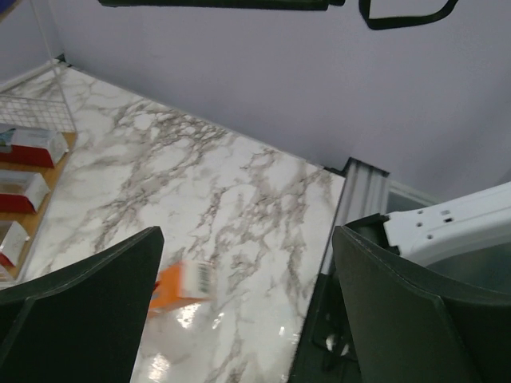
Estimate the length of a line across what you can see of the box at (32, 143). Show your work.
Physical size ≈ 5.8 cm
Edge pixels: (30, 164), (35, 128)
Apparent size = √((35 − 30)² + (164 − 128)²) = 36 px
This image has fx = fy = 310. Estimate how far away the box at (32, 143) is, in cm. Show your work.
Depth = focal length × physical size / apparent size = 310 × 5.8 / 36 = 49.9 cm
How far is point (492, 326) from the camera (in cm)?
4.8
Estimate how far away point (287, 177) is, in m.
0.62
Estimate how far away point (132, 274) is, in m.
0.12
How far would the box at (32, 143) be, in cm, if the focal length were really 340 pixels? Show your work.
Depth = focal length × physical size / apparent size = 340 × 5.8 / 36 = 54.8 cm
